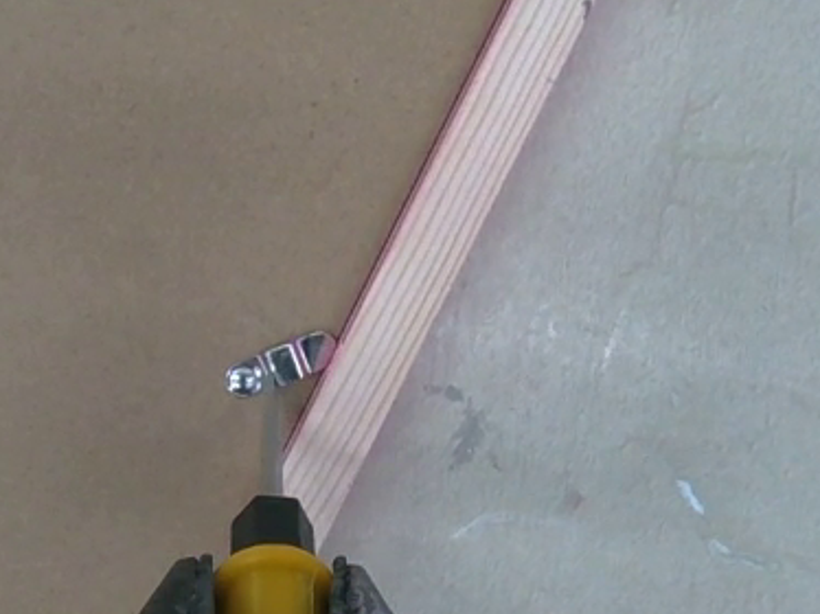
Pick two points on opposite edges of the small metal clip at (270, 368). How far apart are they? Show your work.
Physical span ≈ 2.4 cm
Edge pixels: (226, 386), (337, 344)
Span in the image = sqrt((337 - 226)^2 + (386 - 344)^2) = 119 px
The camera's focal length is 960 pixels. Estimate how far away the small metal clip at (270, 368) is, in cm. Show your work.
Distance = focal length * physical span / span in the image = 960 * 2.4 / 119 = 19.4 cm
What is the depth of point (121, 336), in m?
0.196
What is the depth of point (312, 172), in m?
0.197
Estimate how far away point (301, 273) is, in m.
0.200
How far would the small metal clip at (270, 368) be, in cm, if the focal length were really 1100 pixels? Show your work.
Distance = focal length * physical span / span in the image = 1100 * 2.4 / 119 = 22.2 cm
